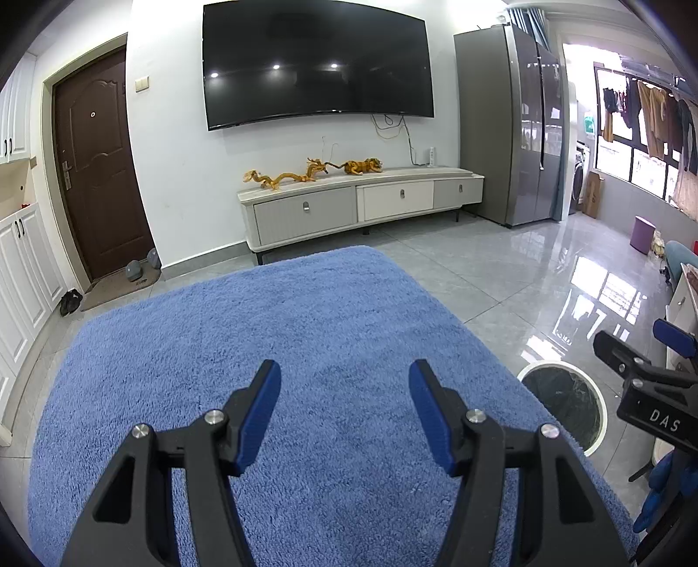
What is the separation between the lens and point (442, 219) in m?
2.04

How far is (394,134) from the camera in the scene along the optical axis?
168.6 centimetres

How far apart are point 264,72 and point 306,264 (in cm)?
141.5

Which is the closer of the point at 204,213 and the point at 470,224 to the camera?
the point at 204,213

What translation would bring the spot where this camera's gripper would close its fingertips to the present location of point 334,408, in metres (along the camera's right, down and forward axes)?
(-0.009, 0.061, 0.080)

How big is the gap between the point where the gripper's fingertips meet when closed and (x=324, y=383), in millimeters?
114

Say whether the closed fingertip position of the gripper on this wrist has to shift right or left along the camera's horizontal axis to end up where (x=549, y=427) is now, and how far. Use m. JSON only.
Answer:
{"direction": "right", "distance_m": 0.066}

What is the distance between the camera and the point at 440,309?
309 millimetres

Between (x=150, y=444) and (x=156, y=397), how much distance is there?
0.724 ft

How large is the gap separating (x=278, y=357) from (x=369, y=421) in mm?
115

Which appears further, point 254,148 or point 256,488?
point 254,148

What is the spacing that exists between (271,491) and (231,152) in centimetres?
162.9

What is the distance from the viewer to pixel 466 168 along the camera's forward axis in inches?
79.50

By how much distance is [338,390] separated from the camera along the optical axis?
8.91 inches

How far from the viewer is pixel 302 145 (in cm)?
146.7

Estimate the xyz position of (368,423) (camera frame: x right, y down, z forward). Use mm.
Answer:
(19, 104, 196)

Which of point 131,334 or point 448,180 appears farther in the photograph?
point 448,180

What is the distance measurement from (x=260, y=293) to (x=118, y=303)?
5.521 ft

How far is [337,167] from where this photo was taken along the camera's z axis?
1528mm

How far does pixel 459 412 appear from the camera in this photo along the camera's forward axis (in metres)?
0.08

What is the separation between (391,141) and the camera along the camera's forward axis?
1.71 meters

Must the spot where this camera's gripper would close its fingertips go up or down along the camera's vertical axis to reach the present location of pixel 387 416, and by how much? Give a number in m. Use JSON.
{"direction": "down", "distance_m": 0.065}

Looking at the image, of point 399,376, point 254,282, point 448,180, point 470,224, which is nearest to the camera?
point 399,376

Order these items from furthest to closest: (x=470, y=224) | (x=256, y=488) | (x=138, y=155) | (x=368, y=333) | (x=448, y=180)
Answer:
(x=470, y=224)
(x=448, y=180)
(x=138, y=155)
(x=368, y=333)
(x=256, y=488)

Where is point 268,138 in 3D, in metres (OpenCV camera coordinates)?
(-0.462, -0.929, 1.357)

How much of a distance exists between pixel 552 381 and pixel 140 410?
0.74m

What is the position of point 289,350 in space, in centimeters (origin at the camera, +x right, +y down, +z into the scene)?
(-5.8, 5.9, 27.1)
